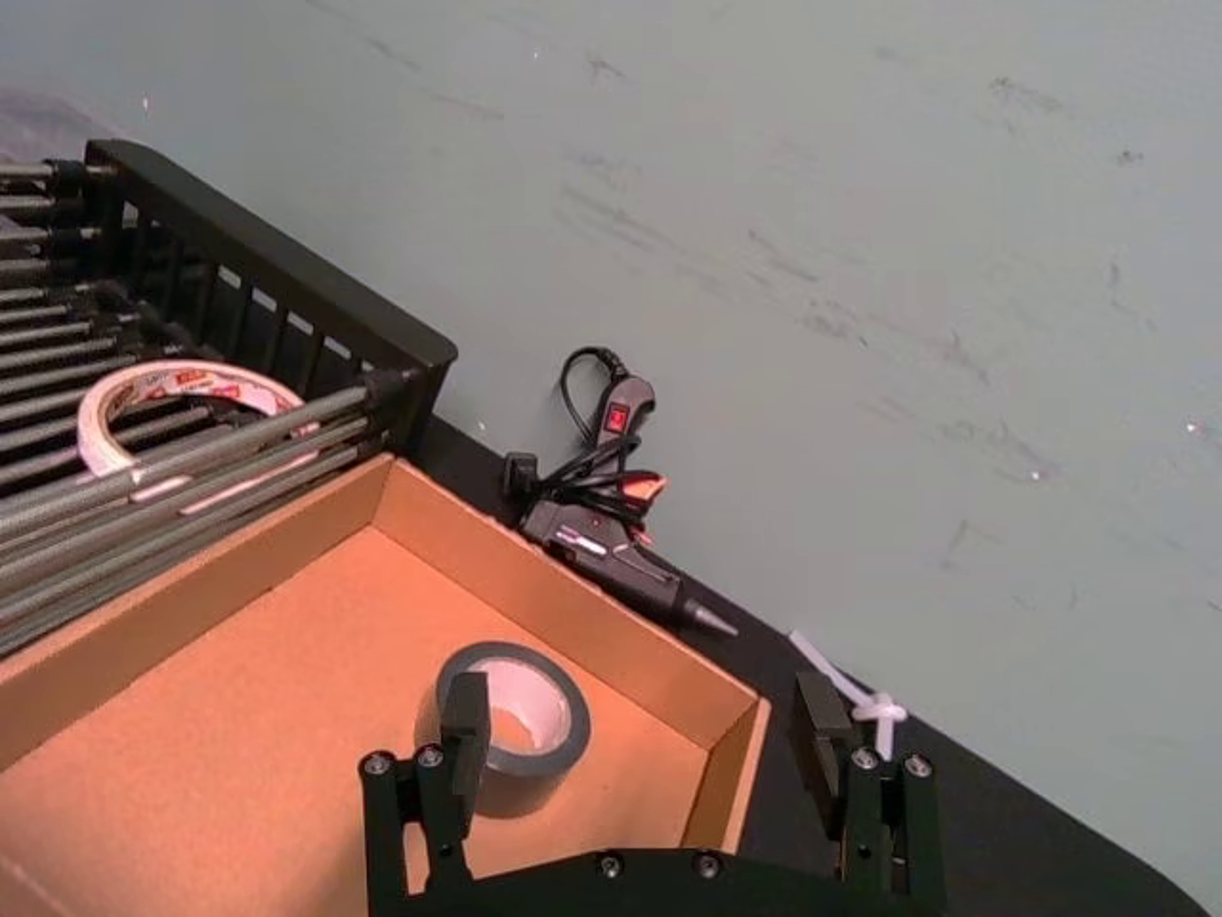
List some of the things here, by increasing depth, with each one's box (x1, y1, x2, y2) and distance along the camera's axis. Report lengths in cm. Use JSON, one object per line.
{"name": "cardboard box", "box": [0, 457, 768, 917], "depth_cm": 23.7}
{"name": "gray tape roll", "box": [435, 642, 590, 818], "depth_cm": 29.0}
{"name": "white tape roll", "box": [76, 361, 302, 514], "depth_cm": 30.9}
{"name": "black metal rod rack", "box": [21, 139, 458, 457], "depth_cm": 36.2}
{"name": "white zip tie", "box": [789, 630, 907, 760], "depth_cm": 37.2}
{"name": "black soldering iron", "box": [502, 348, 737, 636], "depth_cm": 38.0}

